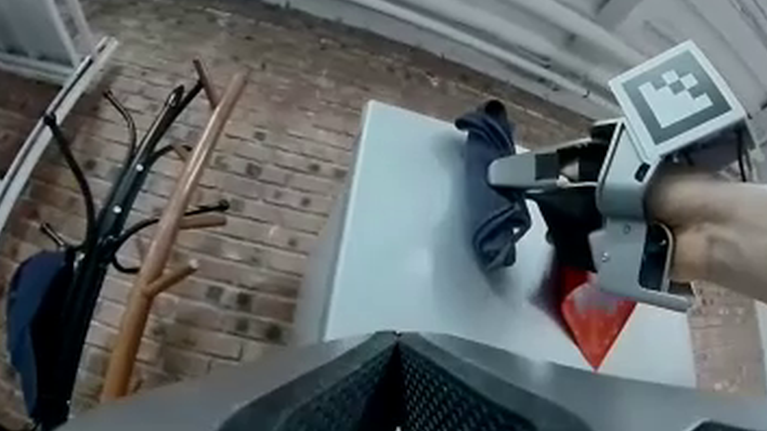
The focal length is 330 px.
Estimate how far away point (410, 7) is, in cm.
121.8
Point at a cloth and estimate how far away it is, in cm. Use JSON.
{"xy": [497, 215], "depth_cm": 26.2}
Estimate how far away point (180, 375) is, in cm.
59.8
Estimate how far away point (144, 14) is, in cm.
102.1
